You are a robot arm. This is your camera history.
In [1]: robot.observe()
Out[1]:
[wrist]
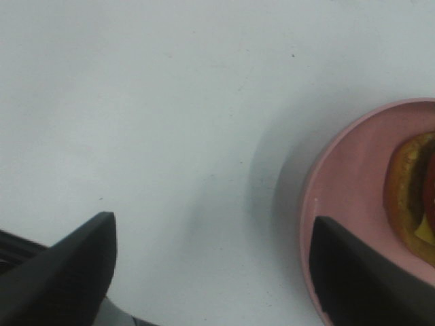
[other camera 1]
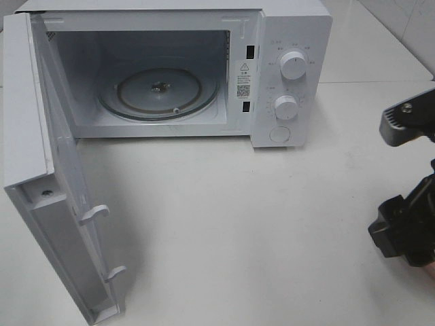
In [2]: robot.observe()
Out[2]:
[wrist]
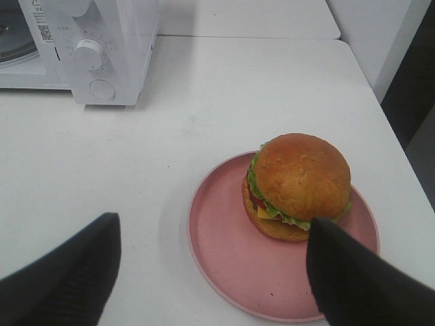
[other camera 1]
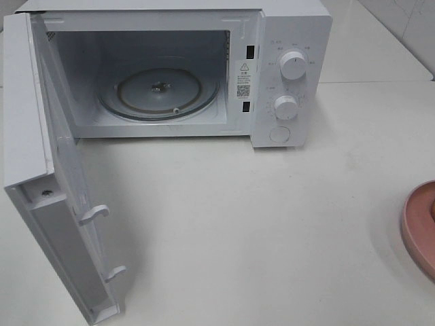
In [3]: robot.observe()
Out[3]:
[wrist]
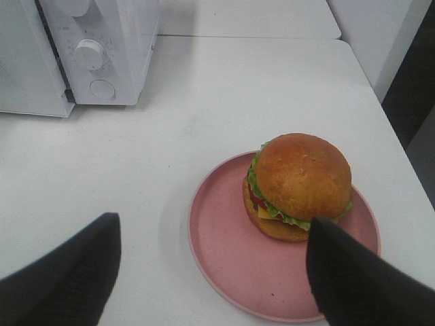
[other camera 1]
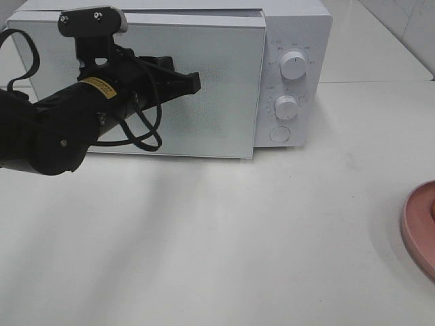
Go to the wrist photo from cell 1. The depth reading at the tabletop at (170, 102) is 258 mm.
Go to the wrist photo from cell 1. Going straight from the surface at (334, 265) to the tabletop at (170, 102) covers 183 mm.
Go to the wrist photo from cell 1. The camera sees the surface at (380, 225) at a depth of 254 mm.
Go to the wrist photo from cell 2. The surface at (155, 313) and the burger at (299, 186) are 181 mm apart.
